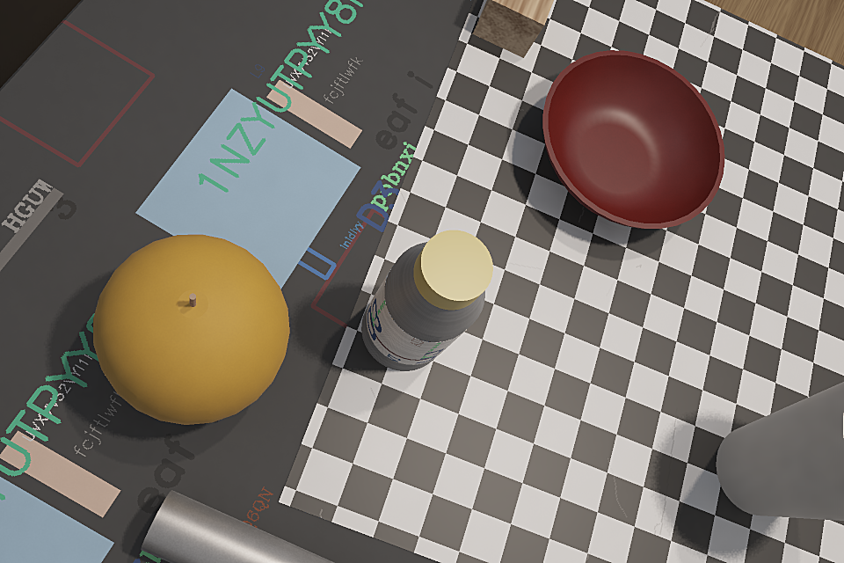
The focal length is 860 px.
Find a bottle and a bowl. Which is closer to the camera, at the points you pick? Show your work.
Bottle: pixel (427, 300), depth ~ 34.7 cm
Bowl: pixel (633, 140), depth ~ 49.9 cm
Compare the depths: 34.7 < 49.9
Closer: bottle
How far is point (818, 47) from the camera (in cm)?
139.7
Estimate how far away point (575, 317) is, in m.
0.459
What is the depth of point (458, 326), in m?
0.362
